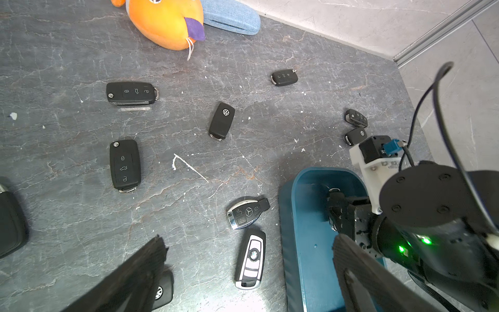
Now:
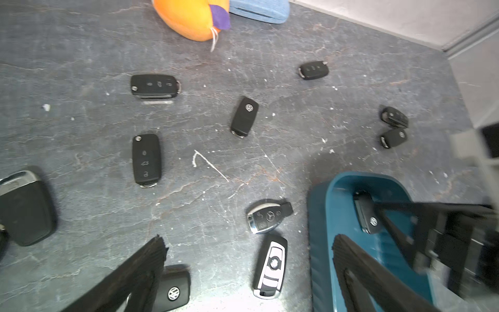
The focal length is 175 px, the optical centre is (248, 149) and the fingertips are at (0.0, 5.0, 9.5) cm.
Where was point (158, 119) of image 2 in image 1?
[136, 125]
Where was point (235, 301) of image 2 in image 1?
[218, 294]
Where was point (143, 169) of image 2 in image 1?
[122, 174]
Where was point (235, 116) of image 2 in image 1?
[212, 121]
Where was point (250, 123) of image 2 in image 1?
[228, 127]
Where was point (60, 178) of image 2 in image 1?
[31, 187]
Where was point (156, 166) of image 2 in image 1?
[135, 170]
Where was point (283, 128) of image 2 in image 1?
[258, 130]
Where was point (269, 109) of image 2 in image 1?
[245, 113]
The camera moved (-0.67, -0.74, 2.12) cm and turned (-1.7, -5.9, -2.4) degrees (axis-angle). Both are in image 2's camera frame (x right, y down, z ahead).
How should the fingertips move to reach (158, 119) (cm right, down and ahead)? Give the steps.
In image 1: (136, 125)
Lens distortion: small
Without the rotation = (136, 125) rotated by (1.7, 5.9, 2.4) degrees = (161, 117)
Disparity in x = 161 - 158 = 3 px, too small to triangulate
Depth by eye ≈ 27.2 cm
Right of the camera ≈ -14.0 cm
Down from the camera ≈ -4.4 cm
Offset = (right, down, depth) - fingertips = (-14.0, -4.4, 27.2) - (0.0, 5.0, 9.5) = (-14.0, -9.4, 17.7) cm
If I closed now, would that point be between the fingertips? no
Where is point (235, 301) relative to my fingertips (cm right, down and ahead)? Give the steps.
In image 1: (218, 294)
Lens distortion: small
Without the rotation = (218, 294) rotated by (1.7, 5.9, 2.4) degrees = (231, 283)
Disparity in y = 283 - 301 = -18 px
Pixels from centre = 283 - 149 = 134 px
Depth = (focal length · move down - pixels from centre · move ahead) / disparity = (175 · (-0.74) - 134 · 2.12) / (-18) = (-129.5 - 284.08) / (-18) = -413.58 / (-18) = 23.0 cm
Right of the camera ≈ -1.8 cm
Down from the camera ≈ 18.7 cm
Offset = (right, down, depth) - fingertips = (-1.8, 18.7, 23.0) - (0.0, 5.0, 9.5) = (-1.8, 13.7, 13.5) cm
If I closed now, would that point be between the fingertips? no
